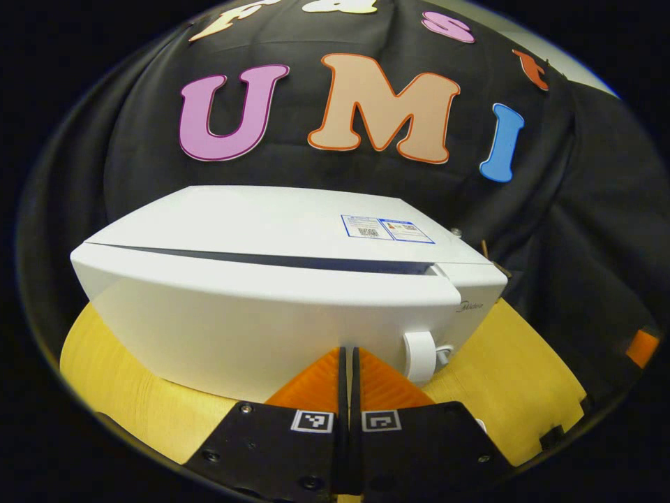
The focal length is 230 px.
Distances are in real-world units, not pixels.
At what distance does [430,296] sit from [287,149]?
1.479ft

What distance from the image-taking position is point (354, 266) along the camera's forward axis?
6.05 inches

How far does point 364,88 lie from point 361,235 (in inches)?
16.27

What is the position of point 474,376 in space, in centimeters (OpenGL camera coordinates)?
(24.6, -25.3, -27.9)

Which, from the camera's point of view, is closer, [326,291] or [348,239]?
[326,291]

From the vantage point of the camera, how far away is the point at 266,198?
27.3 centimetres

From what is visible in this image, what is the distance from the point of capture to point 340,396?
8.4 cm

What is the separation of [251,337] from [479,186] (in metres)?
0.639

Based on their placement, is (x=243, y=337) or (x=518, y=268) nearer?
(x=243, y=337)

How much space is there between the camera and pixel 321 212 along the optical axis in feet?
0.797

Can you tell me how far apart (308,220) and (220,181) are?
394mm

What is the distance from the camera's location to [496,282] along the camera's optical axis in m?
0.148

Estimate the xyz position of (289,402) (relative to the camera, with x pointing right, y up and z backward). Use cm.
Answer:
(-2.2, -7.8, -7.8)

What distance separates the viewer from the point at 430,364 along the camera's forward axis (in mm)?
122

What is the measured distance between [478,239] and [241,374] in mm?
678

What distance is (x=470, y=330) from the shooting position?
0.176m

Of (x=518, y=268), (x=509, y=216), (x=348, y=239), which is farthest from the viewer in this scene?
(x=518, y=268)

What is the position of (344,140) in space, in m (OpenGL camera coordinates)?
(0.016, 0.270, -0.421)

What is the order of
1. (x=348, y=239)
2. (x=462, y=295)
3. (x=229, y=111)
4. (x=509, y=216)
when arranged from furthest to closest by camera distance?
(x=509, y=216) > (x=229, y=111) > (x=348, y=239) > (x=462, y=295)

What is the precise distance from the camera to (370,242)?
0.181 metres

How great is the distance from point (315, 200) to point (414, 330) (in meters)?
0.217

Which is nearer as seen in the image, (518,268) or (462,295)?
(462,295)

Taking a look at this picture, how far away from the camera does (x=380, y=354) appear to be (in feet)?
0.475
